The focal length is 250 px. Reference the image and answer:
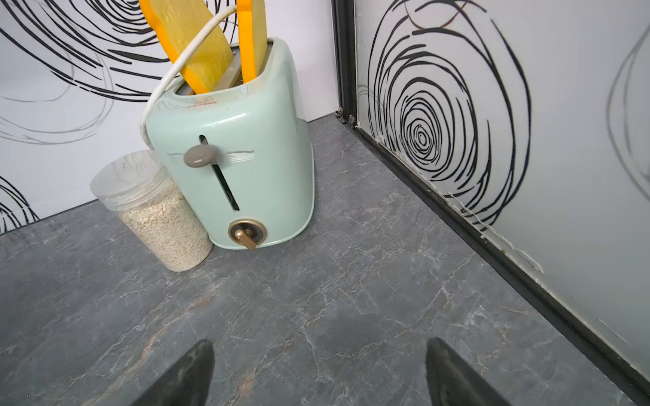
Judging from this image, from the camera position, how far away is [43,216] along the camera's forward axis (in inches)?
17.68

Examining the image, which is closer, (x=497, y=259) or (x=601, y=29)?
(x=601, y=29)

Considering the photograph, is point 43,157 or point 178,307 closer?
point 178,307

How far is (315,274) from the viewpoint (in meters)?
0.275

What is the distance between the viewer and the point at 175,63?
0.761 ft

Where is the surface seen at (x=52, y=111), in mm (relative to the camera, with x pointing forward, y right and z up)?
(388, -431, 135)

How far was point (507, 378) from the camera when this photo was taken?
0.192 metres

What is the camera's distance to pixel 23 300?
30.4 centimetres

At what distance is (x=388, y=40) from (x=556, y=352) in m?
0.391

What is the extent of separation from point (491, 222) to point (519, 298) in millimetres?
105

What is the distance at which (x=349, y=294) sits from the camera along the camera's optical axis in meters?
0.254

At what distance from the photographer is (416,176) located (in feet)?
1.378

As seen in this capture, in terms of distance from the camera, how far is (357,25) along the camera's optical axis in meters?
0.442

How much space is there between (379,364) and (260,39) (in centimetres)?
31.0

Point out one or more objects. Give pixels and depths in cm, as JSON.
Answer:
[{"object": "mint-green toaster", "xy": [233, 162], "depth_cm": 21.0}]

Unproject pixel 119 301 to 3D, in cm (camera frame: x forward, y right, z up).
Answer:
(28.4, -23.6, -10.6)

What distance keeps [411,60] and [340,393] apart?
374 millimetres
